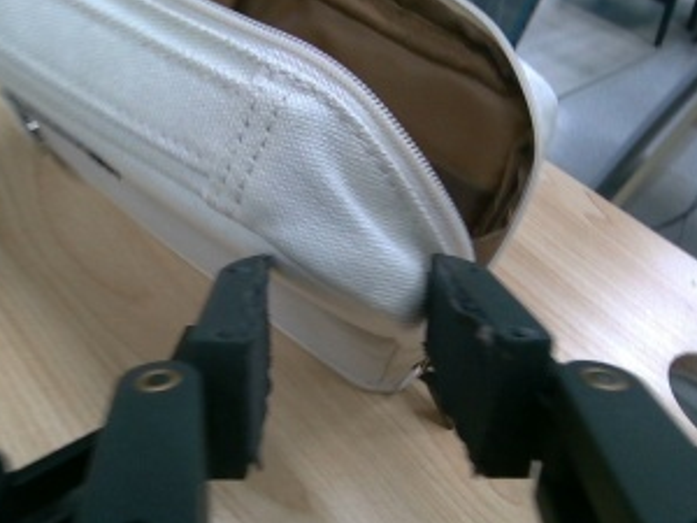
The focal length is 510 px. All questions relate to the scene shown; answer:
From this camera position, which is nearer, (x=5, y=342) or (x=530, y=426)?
(x=530, y=426)

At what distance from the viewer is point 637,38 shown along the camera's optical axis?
263.1 cm

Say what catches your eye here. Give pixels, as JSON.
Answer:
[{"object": "pouch", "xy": [282, 138]}]

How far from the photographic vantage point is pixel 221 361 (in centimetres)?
7.1

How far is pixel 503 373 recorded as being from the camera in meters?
0.075

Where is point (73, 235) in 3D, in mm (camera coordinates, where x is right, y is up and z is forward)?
(-109, 10, 191)

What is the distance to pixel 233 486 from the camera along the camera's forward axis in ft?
0.478

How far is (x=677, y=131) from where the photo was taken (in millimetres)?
1372

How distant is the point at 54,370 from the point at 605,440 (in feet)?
0.510

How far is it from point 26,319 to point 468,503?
15.7 centimetres

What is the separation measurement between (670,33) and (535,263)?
3.259 m

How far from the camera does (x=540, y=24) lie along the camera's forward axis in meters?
2.465

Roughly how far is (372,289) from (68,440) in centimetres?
10.7

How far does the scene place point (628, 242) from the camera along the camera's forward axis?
281mm

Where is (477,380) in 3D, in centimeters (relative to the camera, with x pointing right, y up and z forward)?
(2.0, -1.8, 7.9)

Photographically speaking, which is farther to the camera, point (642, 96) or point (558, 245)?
point (642, 96)

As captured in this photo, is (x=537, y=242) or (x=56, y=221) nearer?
(x=56, y=221)

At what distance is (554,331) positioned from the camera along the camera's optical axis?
222mm
